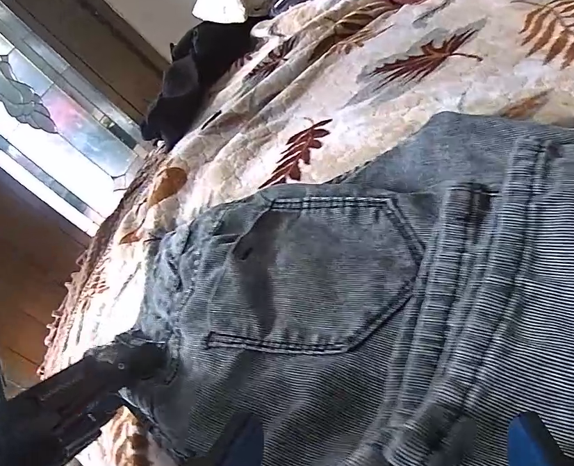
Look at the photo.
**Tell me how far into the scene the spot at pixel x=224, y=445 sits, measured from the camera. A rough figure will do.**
In camera coordinates, the spot at pixel x=224, y=445 has a depth of 9 cm.

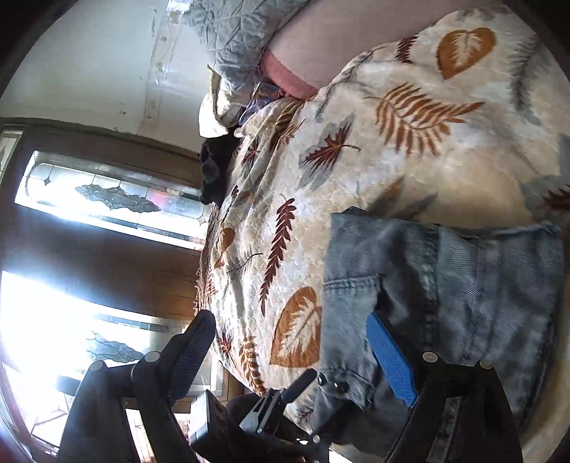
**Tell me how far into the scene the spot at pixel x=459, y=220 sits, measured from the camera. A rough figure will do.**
In camera coordinates, the spot at pixel x=459, y=220 has a depth of 16 cm.

